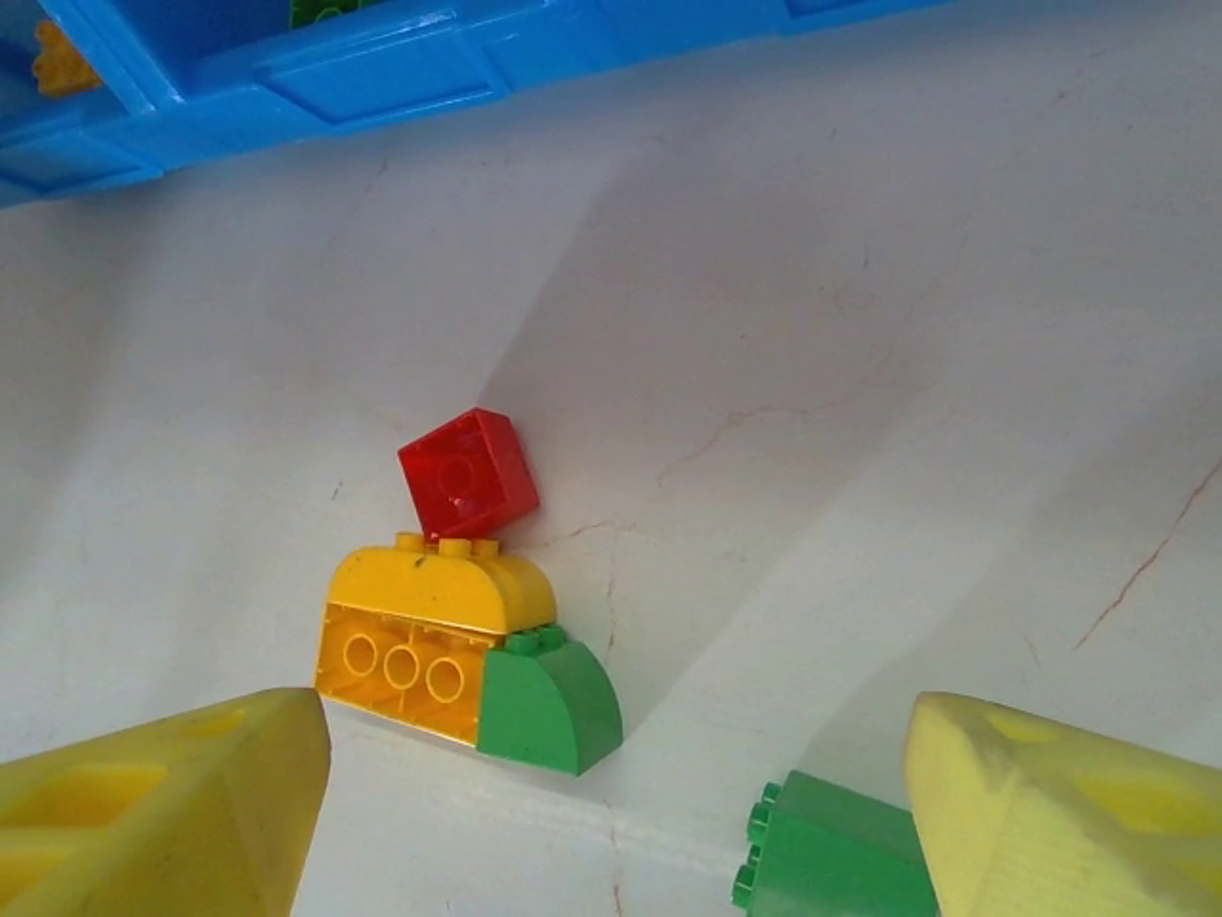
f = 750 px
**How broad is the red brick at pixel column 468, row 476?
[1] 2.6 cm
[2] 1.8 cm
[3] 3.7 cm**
3

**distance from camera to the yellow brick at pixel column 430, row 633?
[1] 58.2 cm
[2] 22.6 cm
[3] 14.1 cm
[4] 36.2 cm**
2

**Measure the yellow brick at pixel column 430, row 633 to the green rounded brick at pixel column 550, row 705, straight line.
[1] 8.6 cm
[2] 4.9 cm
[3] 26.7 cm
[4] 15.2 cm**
2

